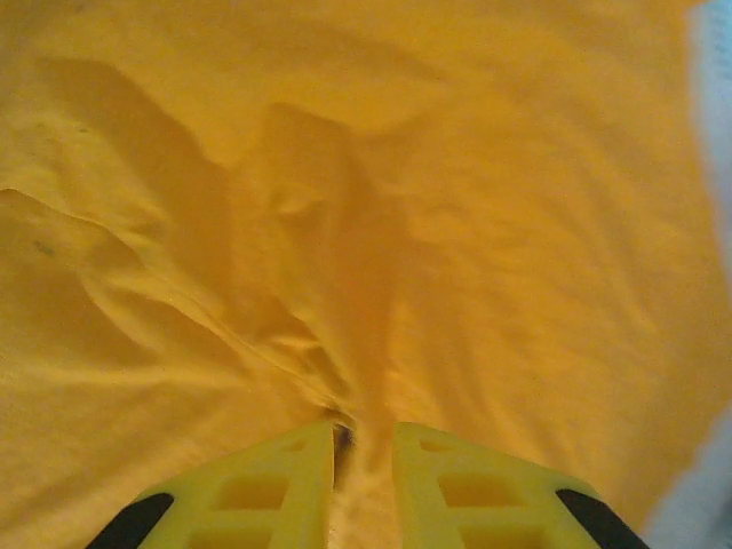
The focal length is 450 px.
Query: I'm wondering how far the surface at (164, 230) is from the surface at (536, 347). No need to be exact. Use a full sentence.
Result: The direct distance between the surface at (536, 347) and the surface at (164, 230) works out to 255 millimeters.
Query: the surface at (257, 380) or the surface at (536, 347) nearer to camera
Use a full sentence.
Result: Out of the surface at (257, 380) and the surface at (536, 347), closest to the camera is the surface at (257, 380).
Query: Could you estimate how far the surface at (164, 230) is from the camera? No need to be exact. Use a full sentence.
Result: The surface at (164, 230) has a depth from the camera of 182 millimeters.
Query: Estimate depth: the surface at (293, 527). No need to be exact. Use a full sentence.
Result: The surface at (293, 527) has a depth from the camera of 56 millimeters.
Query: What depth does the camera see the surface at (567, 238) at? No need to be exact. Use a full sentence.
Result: Relative to the camera, the surface at (567, 238) sits at a depth of 312 millimeters.
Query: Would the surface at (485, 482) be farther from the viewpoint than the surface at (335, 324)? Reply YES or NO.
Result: NO
